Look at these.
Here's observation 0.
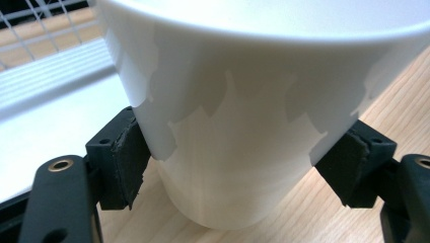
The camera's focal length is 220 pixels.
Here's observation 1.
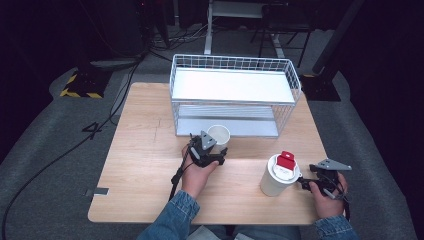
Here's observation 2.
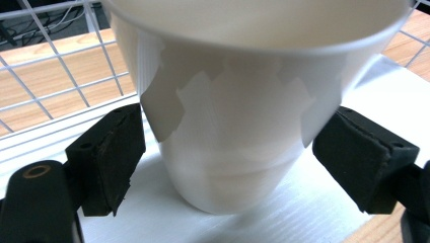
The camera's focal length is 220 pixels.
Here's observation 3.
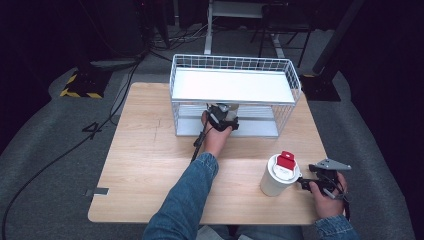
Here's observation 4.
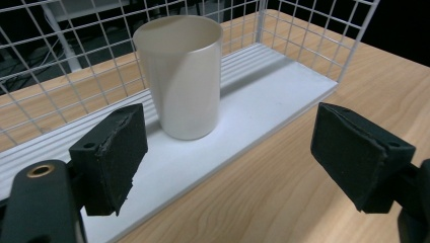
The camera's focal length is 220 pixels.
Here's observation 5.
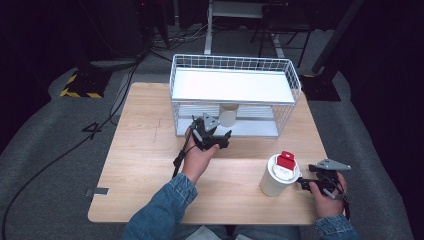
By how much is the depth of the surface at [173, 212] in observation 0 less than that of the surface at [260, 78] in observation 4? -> 16.9 cm
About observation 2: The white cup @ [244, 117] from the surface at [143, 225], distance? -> 9.5 cm
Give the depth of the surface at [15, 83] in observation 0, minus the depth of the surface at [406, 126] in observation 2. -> 4.5 cm
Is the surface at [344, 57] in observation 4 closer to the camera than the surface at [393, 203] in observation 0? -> no
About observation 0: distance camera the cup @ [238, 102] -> 4.6 cm
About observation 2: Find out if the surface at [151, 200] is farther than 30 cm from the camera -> no
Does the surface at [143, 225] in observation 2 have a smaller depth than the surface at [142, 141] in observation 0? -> no
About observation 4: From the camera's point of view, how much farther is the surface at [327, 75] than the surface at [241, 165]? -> 11.4 cm
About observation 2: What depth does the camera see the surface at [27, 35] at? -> 130.0 cm
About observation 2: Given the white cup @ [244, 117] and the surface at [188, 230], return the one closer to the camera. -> the white cup @ [244, 117]
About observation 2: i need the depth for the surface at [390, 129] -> 16.3 cm
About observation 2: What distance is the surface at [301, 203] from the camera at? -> 12.5 cm
